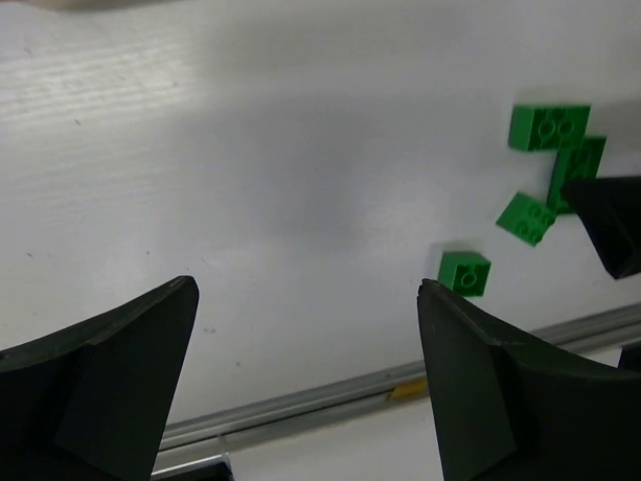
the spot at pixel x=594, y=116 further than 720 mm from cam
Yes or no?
no
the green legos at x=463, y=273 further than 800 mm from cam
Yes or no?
no
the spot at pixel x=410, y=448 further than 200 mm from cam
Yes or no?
yes
